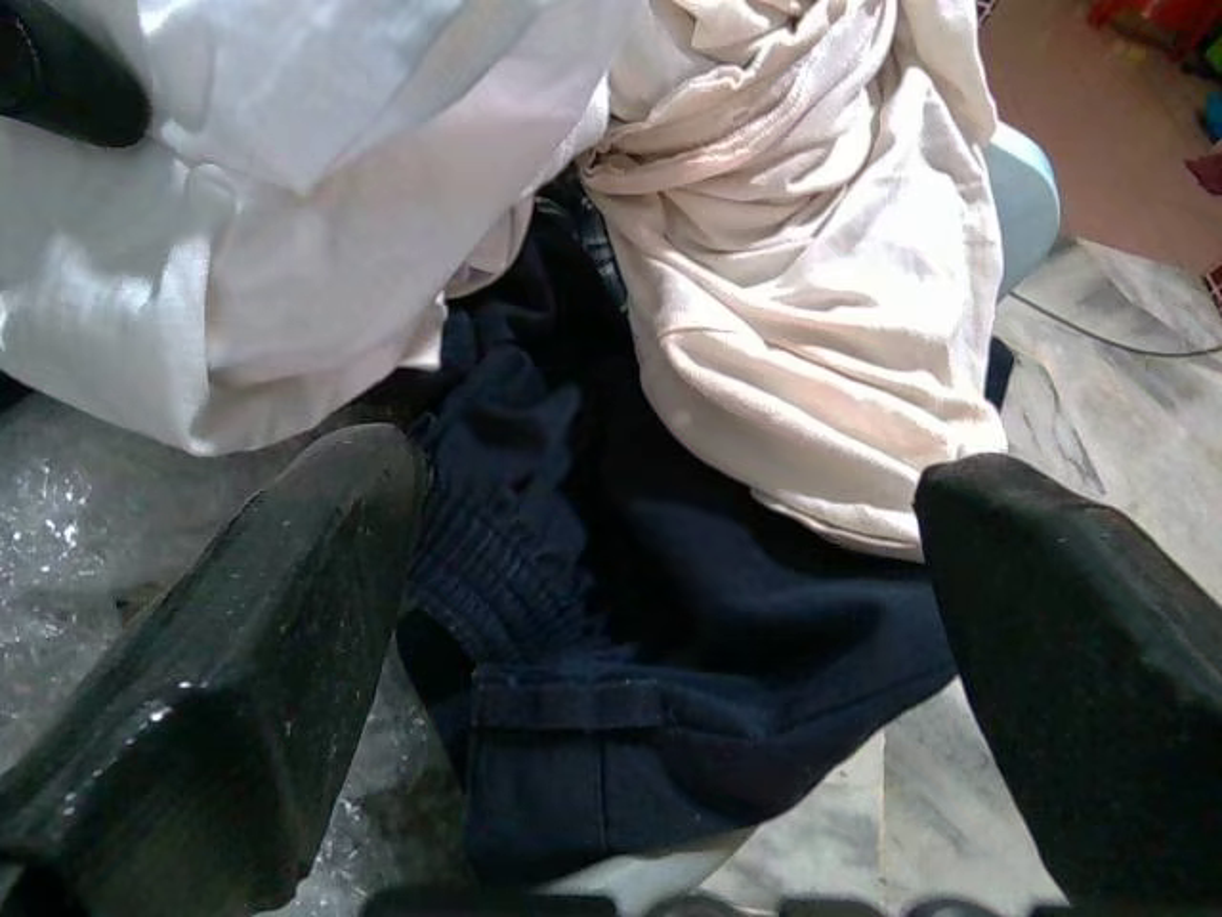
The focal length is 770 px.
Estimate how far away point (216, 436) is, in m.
0.17
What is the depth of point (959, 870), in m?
0.81
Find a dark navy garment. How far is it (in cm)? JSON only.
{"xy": [650, 633], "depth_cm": 21.4}
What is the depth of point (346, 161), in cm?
15.6
